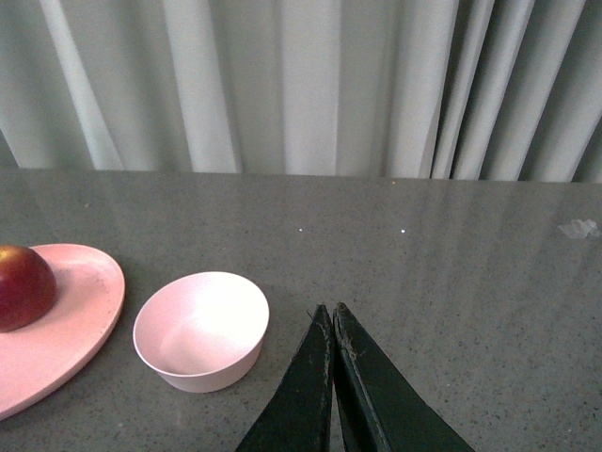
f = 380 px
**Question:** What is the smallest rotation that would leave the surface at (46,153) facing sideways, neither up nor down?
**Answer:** about 2 deg

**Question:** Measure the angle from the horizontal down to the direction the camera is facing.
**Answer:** about 33 deg

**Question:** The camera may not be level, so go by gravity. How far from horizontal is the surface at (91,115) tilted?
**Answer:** about 85 deg

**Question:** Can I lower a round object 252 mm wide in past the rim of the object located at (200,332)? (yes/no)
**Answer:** no

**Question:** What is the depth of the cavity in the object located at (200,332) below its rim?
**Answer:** about 38 mm

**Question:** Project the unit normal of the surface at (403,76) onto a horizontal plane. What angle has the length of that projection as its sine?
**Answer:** about 85 deg

